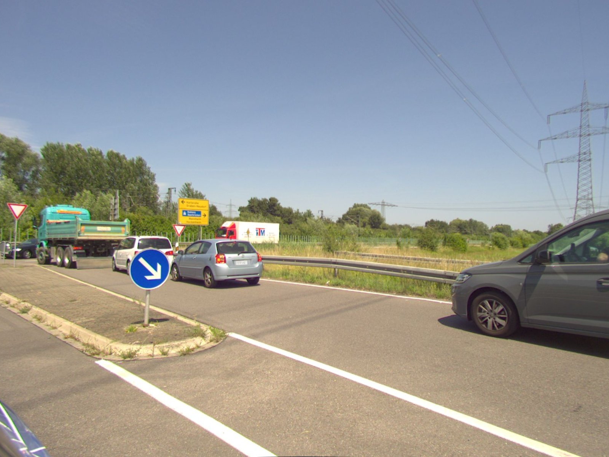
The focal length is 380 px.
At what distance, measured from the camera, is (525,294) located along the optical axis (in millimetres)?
5033

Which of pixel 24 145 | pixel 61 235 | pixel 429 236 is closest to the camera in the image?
pixel 61 235

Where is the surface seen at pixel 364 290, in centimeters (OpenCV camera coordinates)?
(167, 169, 1060)

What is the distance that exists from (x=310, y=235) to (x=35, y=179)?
5347cm

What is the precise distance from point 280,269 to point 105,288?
7.32 m

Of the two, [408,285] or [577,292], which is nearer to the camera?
[577,292]

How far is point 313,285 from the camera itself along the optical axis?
474 inches

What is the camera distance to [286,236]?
70701 millimetres

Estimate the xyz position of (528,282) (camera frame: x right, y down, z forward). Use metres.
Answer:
(2.98, 0.70, 5.02)

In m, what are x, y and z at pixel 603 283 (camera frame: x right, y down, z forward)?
(3.42, 0.62, 4.31)

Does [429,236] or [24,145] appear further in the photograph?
[24,145]

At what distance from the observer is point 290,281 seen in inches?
516

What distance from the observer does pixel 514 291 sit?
216 inches

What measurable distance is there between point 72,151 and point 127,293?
7948 cm

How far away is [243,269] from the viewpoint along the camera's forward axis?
1110cm

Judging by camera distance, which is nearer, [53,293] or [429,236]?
[53,293]

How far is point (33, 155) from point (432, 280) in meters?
83.7

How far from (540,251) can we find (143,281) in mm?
12404

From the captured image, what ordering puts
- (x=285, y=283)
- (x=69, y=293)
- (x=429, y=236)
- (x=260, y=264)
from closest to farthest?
1. (x=69, y=293)
2. (x=260, y=264)
3. (x=285, y=283)
4. (x=429, y=236)

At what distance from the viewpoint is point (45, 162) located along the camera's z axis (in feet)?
245

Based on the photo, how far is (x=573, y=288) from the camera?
15.0ft

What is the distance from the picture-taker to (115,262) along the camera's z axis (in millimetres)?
17316

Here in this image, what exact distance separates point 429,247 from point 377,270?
4451 cm
